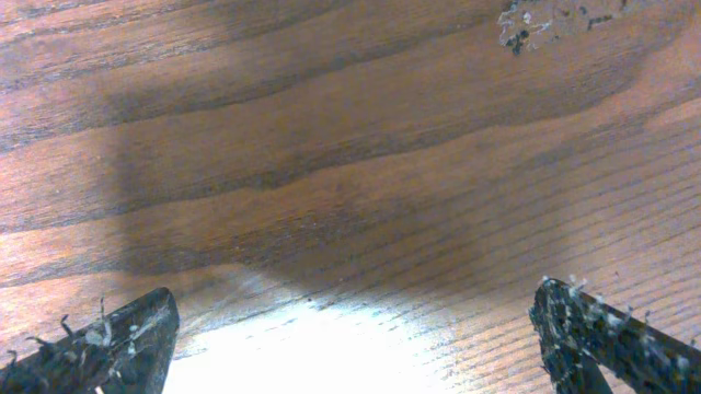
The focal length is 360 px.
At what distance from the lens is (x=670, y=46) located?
0.116m

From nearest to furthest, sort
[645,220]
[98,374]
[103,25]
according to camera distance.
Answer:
[98,374]
[103,25]
[645,220]

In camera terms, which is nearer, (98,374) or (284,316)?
(98,374)

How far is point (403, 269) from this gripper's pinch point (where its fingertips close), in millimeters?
28

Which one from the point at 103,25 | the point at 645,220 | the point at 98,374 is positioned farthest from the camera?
the point at 645,220

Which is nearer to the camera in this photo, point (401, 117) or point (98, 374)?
point (98, 374)

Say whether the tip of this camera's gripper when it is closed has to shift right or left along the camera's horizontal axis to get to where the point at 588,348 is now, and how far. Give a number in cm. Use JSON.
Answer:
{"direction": "right", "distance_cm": 5.1}

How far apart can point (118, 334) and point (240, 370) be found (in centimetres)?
4.8

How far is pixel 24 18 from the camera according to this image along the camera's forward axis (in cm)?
9.5

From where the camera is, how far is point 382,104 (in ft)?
0.353

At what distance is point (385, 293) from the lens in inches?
4.44

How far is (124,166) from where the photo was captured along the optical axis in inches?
3.99

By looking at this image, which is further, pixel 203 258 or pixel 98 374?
pixel 203 258

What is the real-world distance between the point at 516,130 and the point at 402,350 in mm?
80

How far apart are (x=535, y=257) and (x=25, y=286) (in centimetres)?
15.6

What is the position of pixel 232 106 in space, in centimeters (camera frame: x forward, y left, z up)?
(10.3, 3.3, 2.6)

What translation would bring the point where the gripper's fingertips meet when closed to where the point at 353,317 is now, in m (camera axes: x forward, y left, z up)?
(0.017, -0.002, -0.004)

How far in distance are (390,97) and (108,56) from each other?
0.081 m

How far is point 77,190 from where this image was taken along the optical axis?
0.330ft

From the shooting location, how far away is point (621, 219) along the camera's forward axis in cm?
11.9

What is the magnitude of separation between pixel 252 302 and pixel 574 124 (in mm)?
117

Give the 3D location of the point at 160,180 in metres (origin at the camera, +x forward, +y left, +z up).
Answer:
(0.103, 0.054, 0.004)

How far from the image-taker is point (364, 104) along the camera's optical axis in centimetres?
10.7

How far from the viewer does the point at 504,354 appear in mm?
119

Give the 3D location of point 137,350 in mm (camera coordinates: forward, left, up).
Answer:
(79, 47, -35)

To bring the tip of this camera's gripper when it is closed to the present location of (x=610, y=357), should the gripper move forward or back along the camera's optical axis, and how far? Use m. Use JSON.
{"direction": "back", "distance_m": 0.027}

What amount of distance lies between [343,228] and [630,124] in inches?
3.98
